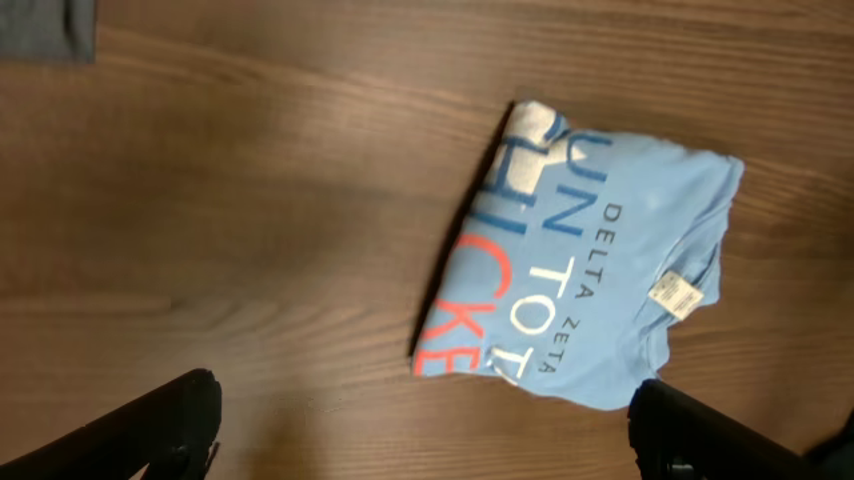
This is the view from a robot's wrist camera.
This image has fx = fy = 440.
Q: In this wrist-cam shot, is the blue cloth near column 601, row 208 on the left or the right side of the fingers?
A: right
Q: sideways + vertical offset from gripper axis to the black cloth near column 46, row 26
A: left by 20 cm, up by 7 cm
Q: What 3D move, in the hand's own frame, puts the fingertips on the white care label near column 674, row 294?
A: right by 19 cm, down by 11 cm, forward by 21 cm
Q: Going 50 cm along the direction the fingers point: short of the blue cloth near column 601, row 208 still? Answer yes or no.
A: no
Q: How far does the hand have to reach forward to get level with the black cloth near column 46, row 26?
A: 18 cm
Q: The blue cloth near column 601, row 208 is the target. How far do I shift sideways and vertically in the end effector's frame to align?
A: right by 12 cm, down by 4 cm
